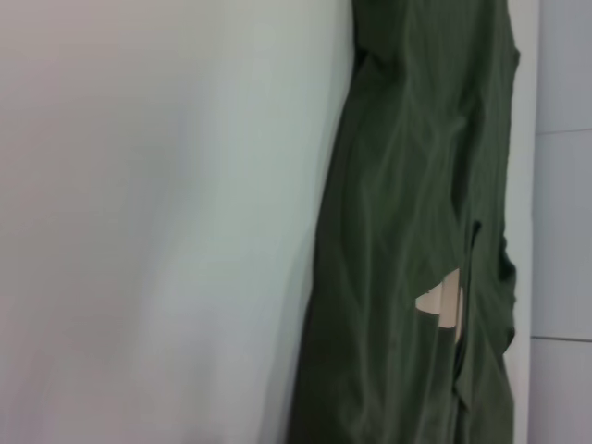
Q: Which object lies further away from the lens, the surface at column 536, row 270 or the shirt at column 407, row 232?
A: The surface at column 536, row 270
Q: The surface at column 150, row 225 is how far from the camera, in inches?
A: Roughly 5.7 in
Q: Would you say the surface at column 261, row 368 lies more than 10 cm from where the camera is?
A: Yes
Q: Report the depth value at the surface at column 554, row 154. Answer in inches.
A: Roughly 40.6 in
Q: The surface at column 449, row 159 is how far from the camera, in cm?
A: Roughly 42.1 cm
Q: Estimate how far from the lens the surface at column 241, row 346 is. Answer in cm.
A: Roughly 18.1 cm
